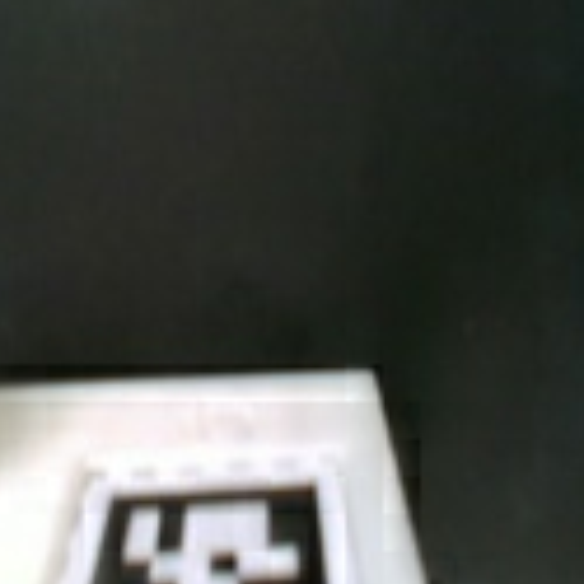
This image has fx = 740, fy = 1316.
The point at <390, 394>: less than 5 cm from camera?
No
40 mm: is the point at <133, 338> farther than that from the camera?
Yes
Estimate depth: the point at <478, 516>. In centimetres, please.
Approx. 10.2 cm
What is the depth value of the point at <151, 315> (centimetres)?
Approx. 9.6 cm
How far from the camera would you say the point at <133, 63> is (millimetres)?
Approx. 91 mm
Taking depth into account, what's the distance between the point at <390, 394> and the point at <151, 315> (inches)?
Approx. 1.3 in
